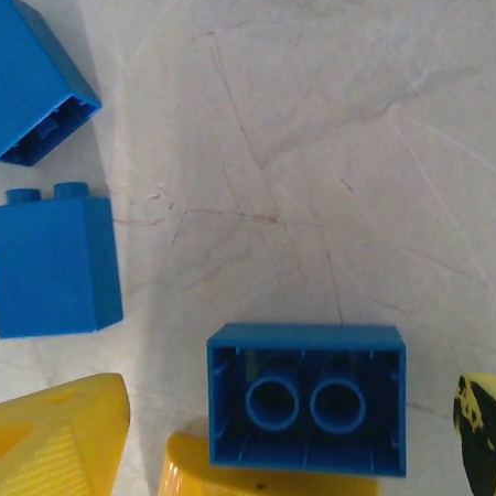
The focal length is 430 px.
Relative to the yellow brick seen at (184,468), is the upturned blue brick seen at (306,397) on the left or the right in the image? Answer: Right
Suppose the gripper extends 3cm forward. Do the fingertips end up beyond the point level with the upturned blue brick seen at (306,397)? Answer yes or no. Answer: Yes
